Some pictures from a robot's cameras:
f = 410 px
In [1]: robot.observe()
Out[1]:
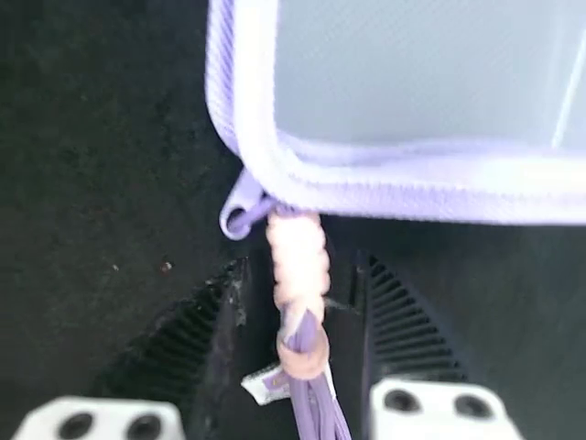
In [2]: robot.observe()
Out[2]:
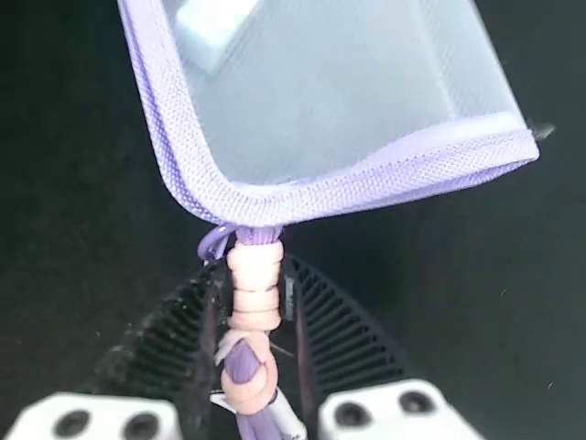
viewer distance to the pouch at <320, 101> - 20.9 centimetres
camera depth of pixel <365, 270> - 24.5 centimetres
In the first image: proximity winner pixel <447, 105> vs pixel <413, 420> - Pixel <413, 420>
